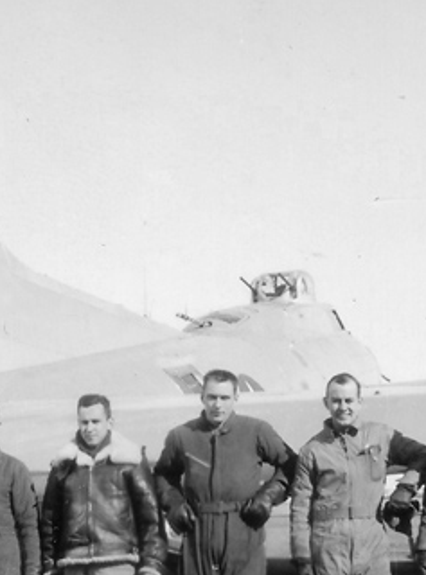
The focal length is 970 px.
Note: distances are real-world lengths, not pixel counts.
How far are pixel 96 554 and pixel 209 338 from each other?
25.7 feet

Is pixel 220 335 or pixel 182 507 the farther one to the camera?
pixel 220 335

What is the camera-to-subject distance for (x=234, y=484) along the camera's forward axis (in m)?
4.61

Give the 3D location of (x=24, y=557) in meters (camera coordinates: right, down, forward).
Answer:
(-0.93, 1.34, 4.70)

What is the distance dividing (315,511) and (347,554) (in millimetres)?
252

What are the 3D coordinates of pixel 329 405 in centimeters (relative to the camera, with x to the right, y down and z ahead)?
(58, 59, 480)

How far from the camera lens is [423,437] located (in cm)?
671

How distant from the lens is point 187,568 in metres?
4.55

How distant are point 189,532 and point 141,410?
2.59 m

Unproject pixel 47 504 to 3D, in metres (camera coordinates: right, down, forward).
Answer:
(-0.82, 1.08, 4.75)

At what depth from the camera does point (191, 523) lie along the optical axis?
4.59m

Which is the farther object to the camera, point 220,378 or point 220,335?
point 220,335

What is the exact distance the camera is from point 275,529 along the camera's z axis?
8.87m

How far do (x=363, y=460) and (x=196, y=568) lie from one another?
3.15ft

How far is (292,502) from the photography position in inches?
183

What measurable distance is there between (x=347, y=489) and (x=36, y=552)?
155 cm

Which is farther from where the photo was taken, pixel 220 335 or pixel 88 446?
pixel 220 335

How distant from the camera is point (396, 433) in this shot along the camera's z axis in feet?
16.1

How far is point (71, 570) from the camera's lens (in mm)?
4631

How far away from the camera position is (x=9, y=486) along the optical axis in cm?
474

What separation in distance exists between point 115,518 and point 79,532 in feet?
0.62
